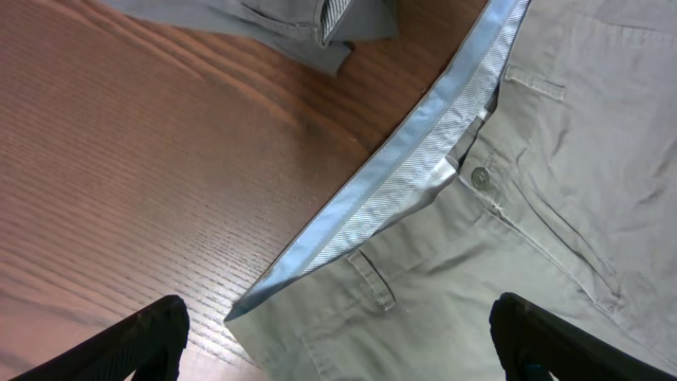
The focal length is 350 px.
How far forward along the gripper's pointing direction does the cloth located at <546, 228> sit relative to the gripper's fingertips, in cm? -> 16.5 centimeters more.
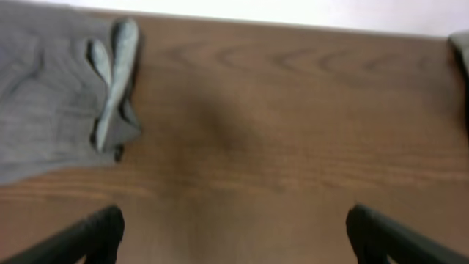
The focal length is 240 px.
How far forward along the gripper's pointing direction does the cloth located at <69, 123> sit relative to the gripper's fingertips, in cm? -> 19.7 centimeters more.
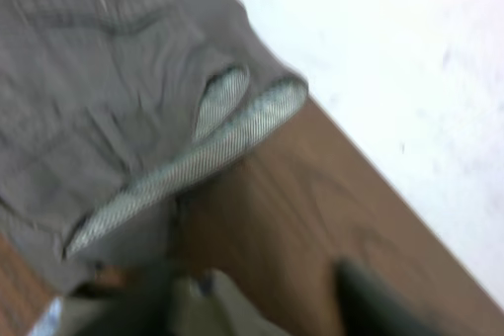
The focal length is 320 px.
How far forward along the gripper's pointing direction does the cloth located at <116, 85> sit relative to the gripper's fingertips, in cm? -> 13.4 centimeters more.
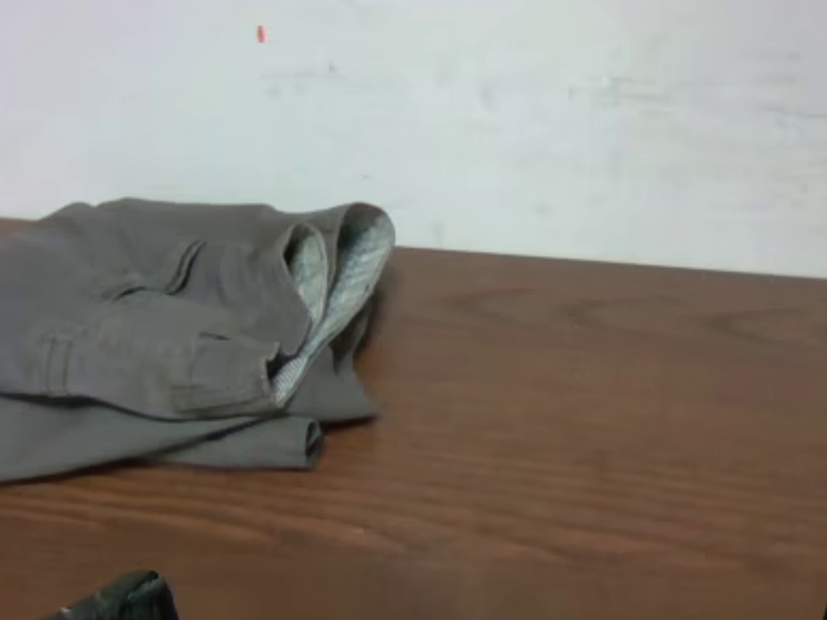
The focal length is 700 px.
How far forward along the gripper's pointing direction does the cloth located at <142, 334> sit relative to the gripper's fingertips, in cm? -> 25.4 centimeters more.
